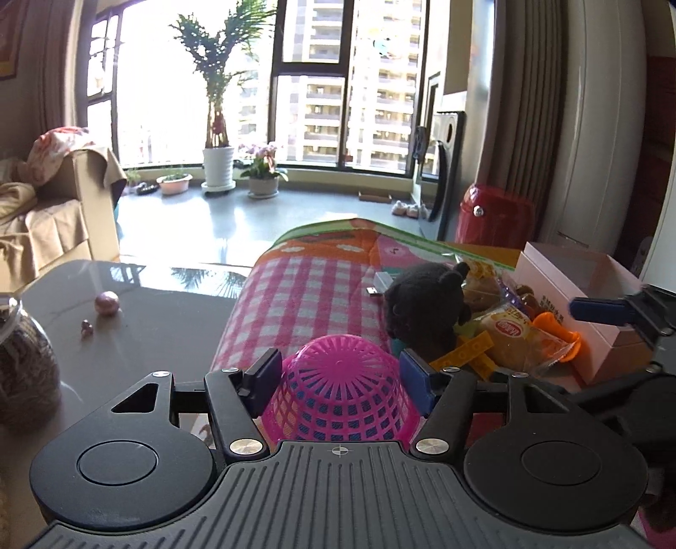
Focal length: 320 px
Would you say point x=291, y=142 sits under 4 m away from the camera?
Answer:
yep
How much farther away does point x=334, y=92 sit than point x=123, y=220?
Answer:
Looks like 0.49 m.
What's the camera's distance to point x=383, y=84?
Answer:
Maybe 2.43 m.
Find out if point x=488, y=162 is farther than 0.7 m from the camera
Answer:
yep
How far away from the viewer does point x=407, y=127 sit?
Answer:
Close to 2.62 m.
